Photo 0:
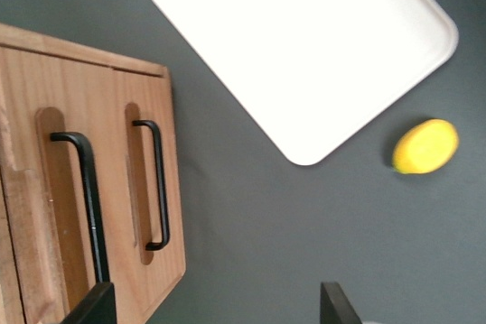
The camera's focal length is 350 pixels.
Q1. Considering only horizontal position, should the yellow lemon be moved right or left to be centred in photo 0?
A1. left

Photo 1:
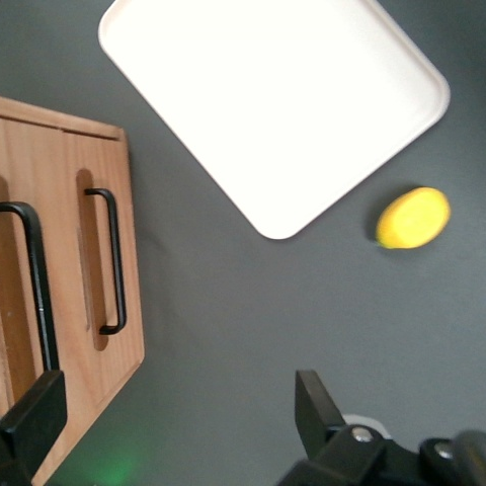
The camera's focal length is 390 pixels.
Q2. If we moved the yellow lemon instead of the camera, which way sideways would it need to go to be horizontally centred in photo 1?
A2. left

